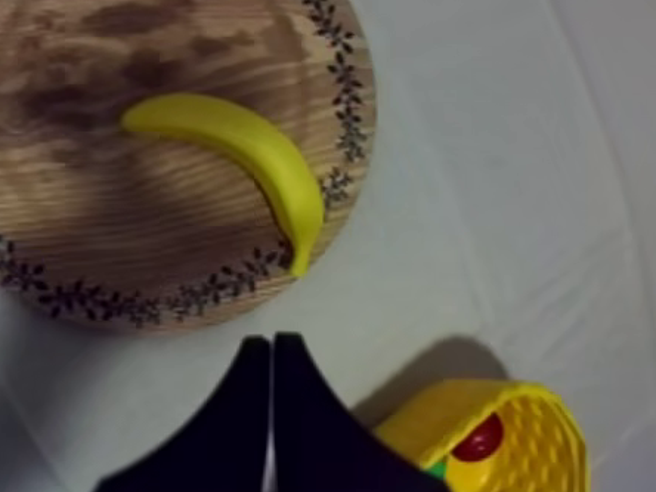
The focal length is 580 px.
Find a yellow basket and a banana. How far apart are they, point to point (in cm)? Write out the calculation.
Yellow basket: pixel (538, 464), depth ≈ 39.8 cm
Banana: pixel (197, 118), depth ≈ 32.6 cm
Offset in the image plane ≈ 35.6 cm
Depth offset = 39.8 - 32.6 = 7.2 cm
Total distance = sqrt(offset in the image plane^2 + depth offset^2) = sqrt(35.6^2 + 7.2^2) = 36.3 cm
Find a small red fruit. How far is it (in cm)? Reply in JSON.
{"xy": [476, 448], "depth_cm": 39.0}
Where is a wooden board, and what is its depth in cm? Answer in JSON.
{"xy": [114, 222], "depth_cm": 34.1}
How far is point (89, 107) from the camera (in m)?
0.336
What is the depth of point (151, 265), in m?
0.345
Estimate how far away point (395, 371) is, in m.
0.408
